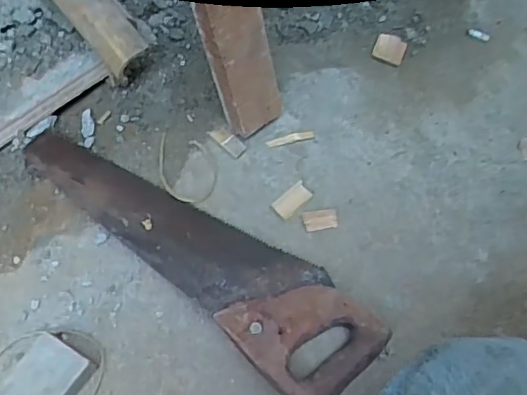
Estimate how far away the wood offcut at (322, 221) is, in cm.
65.0
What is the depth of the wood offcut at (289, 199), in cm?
65.3
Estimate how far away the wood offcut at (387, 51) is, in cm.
77.1
